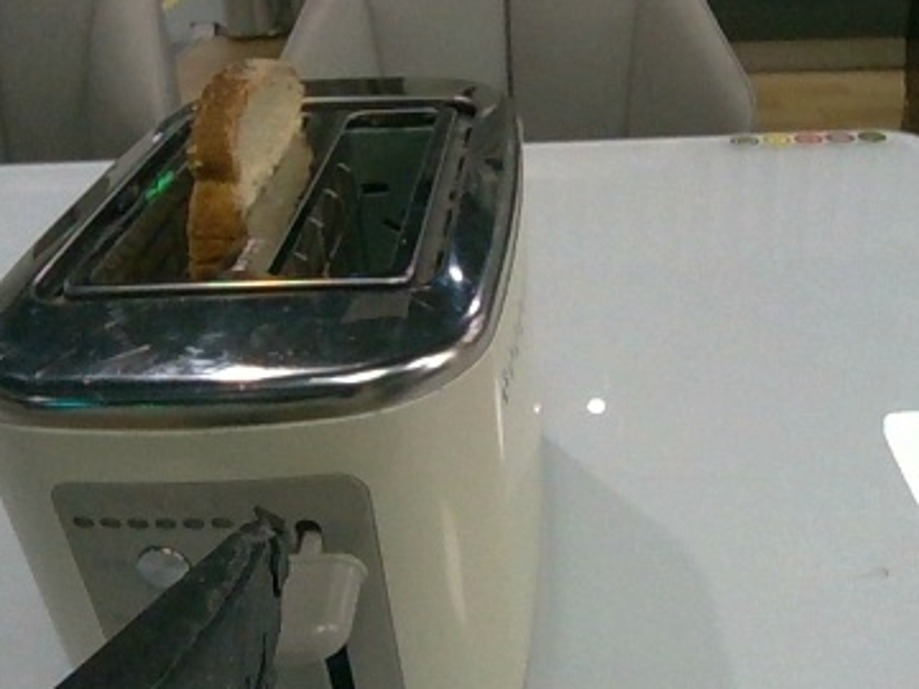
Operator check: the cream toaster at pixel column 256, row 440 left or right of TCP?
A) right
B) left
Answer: B
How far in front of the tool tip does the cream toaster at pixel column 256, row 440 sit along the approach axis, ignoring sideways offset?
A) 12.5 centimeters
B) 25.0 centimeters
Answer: A
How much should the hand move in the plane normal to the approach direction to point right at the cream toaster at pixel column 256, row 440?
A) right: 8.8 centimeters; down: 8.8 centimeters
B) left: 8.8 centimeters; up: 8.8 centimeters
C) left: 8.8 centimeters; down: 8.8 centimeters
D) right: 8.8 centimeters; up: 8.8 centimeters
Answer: C
